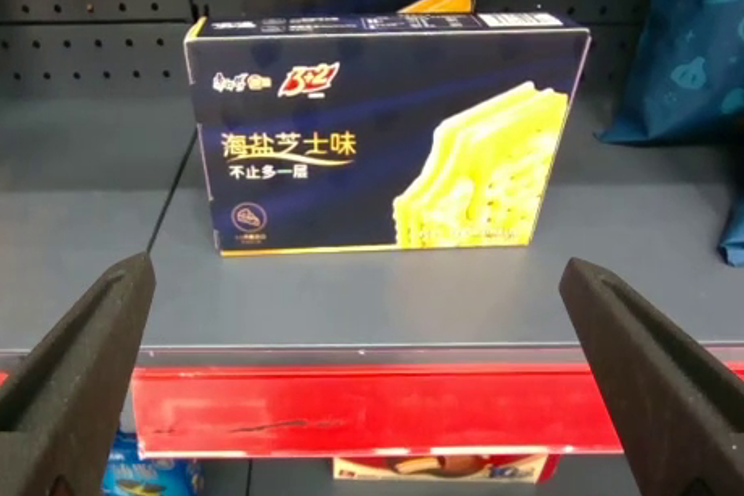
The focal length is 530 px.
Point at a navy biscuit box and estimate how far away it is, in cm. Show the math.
Location: (382, 118)
Opposite edges: (199, 137), (561, 126)
Size in pixels = √((561 − 199)² + (137 − 126)²) = 362 px
Real size ≈ 16.6 cm
Depth = focal length × real size / size in pixels = 530 × 16.6 / 362 = 24.3 cm
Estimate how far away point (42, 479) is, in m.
0.07
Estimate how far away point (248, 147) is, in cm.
24.6
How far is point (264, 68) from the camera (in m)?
0.22
